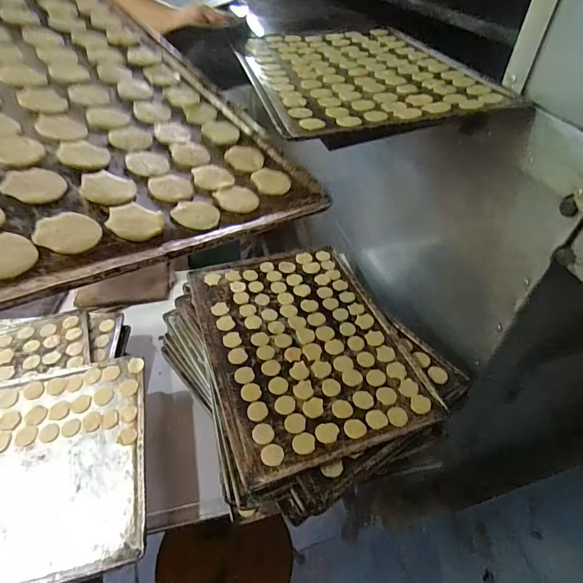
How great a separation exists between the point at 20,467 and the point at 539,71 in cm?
90.8

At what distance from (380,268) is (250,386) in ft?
1.782

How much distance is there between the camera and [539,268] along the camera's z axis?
0.542 m

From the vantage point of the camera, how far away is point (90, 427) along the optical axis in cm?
64.1

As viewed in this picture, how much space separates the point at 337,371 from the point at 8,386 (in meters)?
0.579

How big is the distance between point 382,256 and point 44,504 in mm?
844

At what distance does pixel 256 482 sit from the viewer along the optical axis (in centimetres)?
52.1

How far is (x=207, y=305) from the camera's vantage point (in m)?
0.750

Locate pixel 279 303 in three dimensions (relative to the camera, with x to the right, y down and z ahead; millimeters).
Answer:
(-24, 24, 769)

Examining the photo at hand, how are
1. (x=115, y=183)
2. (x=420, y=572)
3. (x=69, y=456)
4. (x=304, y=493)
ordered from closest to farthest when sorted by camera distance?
(x=115, y=183)
(x=304, y=493)
(x=69, y=456)
(x=420, y=572)

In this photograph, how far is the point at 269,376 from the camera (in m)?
0.647

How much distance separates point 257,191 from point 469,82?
0.430m

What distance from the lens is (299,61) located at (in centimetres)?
65.6

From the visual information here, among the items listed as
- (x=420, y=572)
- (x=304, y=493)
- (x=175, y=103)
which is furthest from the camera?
(x=420, y=572)

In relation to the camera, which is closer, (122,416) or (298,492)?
(298,492)

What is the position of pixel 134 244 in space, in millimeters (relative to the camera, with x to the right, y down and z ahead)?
(-93, -28, 231)

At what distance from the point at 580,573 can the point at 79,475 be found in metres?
1.499

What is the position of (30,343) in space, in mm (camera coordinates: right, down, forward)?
(-523, 105, 786)

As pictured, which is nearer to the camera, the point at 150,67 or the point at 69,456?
the point at 150,67

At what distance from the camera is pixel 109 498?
1.847 feet

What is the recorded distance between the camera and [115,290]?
3.175 feet

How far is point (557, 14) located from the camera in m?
0.453

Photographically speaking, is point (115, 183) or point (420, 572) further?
point (420, 572)
